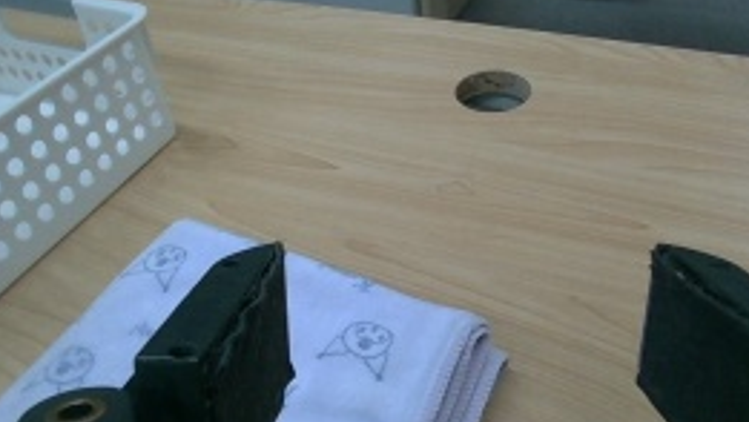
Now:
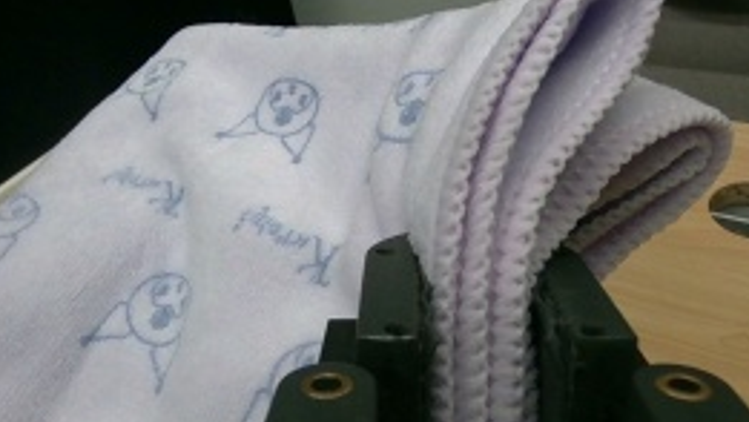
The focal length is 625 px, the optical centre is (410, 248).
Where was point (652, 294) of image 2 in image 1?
[390, 157]
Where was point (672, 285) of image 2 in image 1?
[409, 150]
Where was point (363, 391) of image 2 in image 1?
on the gripper
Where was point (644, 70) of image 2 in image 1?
hidden
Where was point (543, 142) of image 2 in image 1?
out of view
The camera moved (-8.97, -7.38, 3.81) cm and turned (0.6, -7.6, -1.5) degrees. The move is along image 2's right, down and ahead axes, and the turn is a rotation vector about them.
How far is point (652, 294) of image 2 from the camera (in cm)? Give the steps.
Same point in image 1: (390, 157)
Lens distortion: small
Without the rotation = (390, 157) rotated by (-0.6, 7.6, 1.5) degrees = (475, 164)
Parallax in x = 475 - 652 = -177 px
Pixels from centre = 475 - 410 = 65 px
Depth = (focal length * move right - pixels from centre * move ahead) / parallax = (625 * (-8.97) - 65 * 3.81) / (-177) = (-5606.25 - 247.65) / (-177) = -5853.9 / (-177) = 33.1 cm
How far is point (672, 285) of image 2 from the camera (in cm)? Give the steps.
Same point in image 1: (409, 150)
Lens distortion: small
Without the rotation = (409, 150) rotated by (-0.6, 7.6, 1.5) degrees = (495, 157)
Parallax in x = 495 - 672 = -177 px
Pixels from centre = 495 - 410 = 85 px
Depth = (focal length * move right - pixels from centre * move ahead) / parallax = (625 * (-8.97) - 85 * 3.81) / (-177) = (-5606.25 - 323.85) / (-177) = -5930.1 / (-177) = 33.5 cm
